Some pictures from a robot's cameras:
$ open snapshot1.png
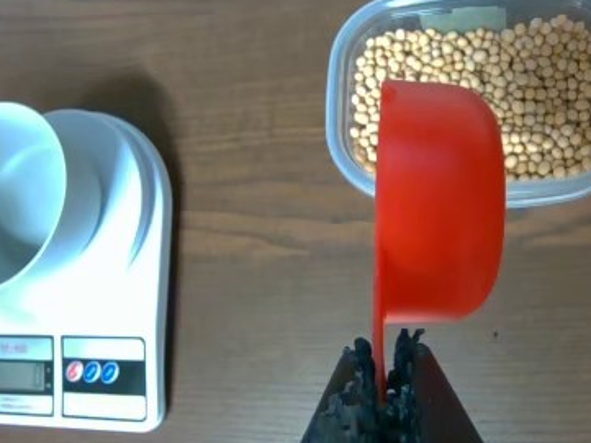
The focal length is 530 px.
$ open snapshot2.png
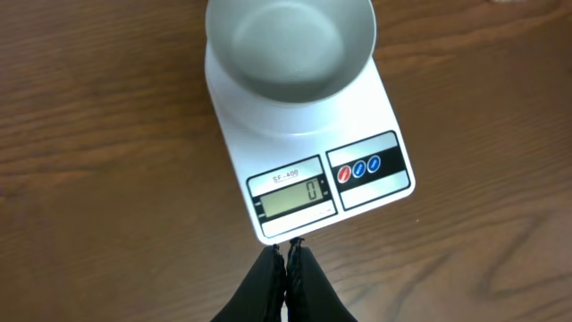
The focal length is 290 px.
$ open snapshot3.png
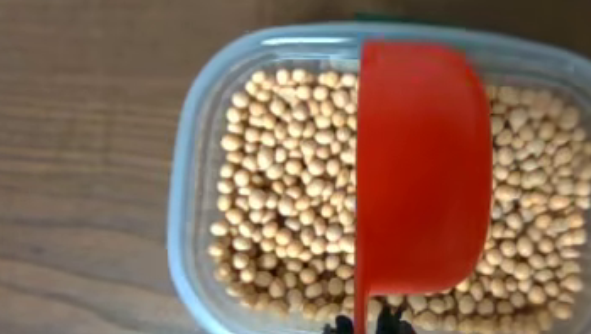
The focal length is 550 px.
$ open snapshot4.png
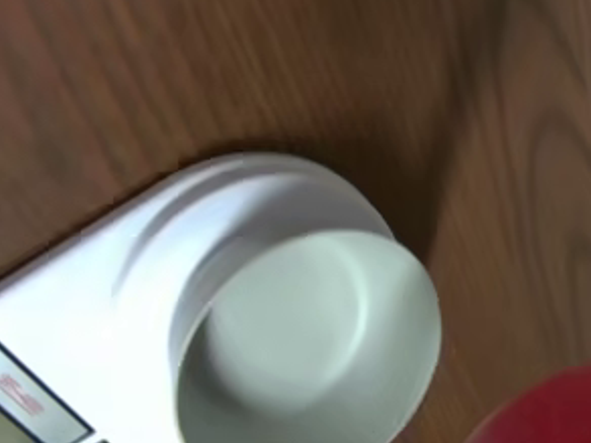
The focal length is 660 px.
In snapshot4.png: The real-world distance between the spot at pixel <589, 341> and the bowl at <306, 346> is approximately 284 mm.
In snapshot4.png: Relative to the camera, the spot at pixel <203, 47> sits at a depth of 298 mm.
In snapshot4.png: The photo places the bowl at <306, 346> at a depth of 317 mm.
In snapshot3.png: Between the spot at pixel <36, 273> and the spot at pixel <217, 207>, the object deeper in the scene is the spot at pixel <36, 273>.
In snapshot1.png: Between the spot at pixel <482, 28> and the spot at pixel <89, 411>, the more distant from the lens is the spot at pixel <89, 411>.
